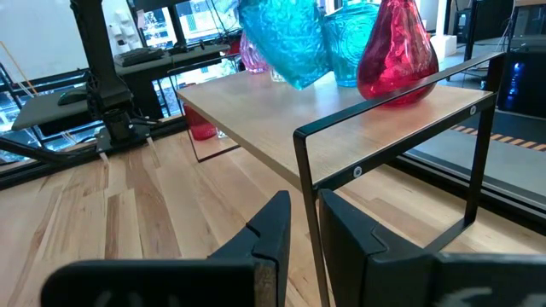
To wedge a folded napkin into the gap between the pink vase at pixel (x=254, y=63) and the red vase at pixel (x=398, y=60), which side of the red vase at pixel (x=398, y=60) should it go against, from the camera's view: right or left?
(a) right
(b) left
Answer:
b
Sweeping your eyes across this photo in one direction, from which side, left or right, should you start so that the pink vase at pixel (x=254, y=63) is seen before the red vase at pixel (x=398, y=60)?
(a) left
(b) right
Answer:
a
